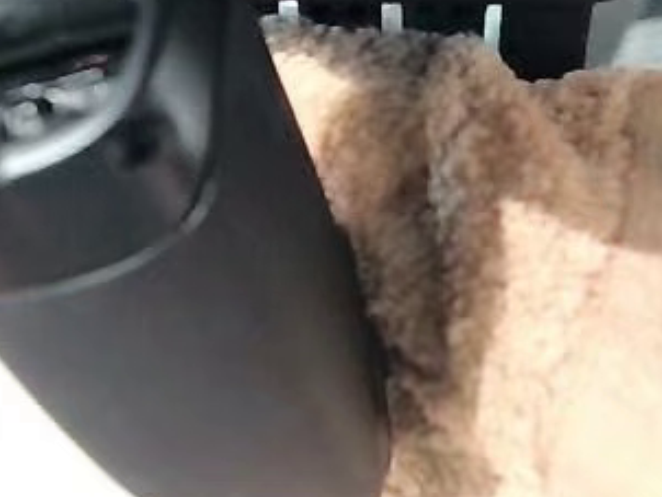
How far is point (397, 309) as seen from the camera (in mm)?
110

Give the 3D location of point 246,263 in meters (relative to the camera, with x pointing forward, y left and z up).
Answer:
(0.076, 0.010, -0.001)

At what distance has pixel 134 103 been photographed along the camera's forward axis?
6.2cm

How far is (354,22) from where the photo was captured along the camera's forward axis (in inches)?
4.26

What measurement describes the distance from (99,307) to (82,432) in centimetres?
2.5

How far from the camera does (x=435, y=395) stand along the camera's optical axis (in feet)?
0.372

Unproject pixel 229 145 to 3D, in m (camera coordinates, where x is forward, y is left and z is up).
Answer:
(0.069, 0.011, 0.011)

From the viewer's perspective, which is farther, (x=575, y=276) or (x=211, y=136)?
(x=575, y=276)

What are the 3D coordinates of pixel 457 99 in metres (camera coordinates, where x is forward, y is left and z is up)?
(0.102, -0.020, 0.024)

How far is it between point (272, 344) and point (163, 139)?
3.2 cm

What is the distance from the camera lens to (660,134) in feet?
0.334

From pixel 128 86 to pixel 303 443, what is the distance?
5.9 centimetres

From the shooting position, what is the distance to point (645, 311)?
0.102 metres

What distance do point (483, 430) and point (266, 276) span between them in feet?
0.177

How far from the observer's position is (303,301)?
0.086 metres

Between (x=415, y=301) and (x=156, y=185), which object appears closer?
(x=156, y=185)

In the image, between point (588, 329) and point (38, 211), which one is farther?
point (588, 329)

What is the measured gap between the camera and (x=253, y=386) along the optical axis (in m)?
0.088

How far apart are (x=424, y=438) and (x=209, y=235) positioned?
0.064m

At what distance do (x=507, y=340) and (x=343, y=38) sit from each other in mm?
56

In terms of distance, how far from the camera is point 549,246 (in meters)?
0.104
